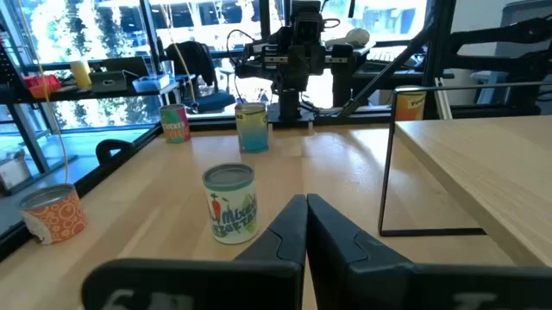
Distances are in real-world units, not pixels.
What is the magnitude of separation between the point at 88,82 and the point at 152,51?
0.82 meters

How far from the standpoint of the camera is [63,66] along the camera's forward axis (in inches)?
111.28

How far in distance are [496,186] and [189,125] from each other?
731 millimetres

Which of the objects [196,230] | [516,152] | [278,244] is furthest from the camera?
[196,230]

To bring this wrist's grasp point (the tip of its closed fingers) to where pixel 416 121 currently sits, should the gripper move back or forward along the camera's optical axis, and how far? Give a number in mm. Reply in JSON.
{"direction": "forward", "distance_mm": 167}

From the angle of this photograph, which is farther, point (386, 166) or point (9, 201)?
point (9, 201)

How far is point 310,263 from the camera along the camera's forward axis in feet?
0.30

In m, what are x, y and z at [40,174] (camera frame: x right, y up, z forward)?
(-2.197, -0.157, 2.546)

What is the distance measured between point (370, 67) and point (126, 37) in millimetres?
2676

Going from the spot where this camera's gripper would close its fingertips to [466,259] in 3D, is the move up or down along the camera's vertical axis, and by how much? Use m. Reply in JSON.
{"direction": "down", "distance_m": 0.093}

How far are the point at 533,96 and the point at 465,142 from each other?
0.73 metres

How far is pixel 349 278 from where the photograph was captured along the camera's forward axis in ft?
0.19

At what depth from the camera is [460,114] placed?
72.7 centimetres

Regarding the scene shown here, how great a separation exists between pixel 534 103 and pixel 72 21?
11.846 ft

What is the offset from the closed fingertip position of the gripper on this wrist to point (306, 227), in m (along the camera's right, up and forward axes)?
(-0.002, -0.001, -0.032)

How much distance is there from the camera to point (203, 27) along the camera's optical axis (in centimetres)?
275.4

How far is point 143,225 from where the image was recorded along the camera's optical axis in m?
0.40

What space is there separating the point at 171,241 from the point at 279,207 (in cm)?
15.6

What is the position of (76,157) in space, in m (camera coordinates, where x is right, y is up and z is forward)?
(-2.043, 0.002, 2.795)

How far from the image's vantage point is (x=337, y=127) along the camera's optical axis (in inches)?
28.64

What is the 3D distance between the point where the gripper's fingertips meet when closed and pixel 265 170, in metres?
0.42

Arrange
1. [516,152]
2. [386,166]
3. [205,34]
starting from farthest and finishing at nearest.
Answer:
[205,34] → [386,166] → [516,152]

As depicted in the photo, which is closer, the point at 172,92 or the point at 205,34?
the point at 172,92

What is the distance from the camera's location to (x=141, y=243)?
14.34 inches

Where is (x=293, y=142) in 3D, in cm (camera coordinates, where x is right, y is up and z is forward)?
(3.5, 3.4, 64.7)

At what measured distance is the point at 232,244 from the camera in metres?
0.35

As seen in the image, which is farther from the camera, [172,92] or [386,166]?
[172,92]
